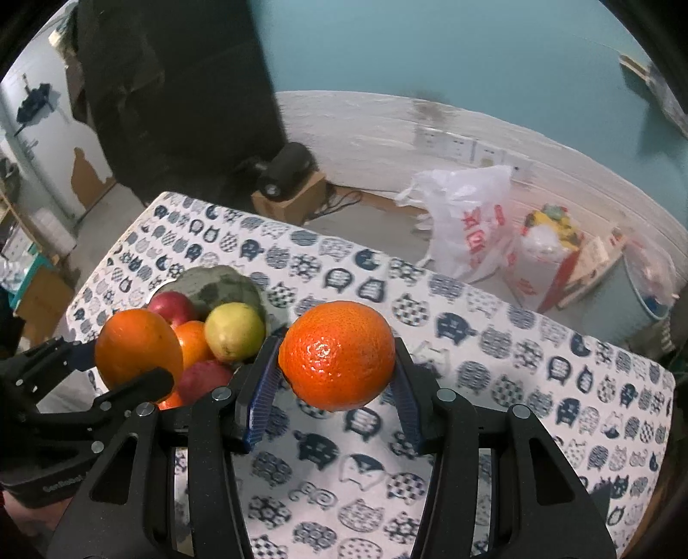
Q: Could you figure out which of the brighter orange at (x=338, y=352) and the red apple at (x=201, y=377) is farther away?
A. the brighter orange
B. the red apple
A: B. the red apple
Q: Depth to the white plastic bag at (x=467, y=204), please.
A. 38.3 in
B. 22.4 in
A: B. 22.4 in
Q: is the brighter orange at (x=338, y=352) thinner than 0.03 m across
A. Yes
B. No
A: B. No
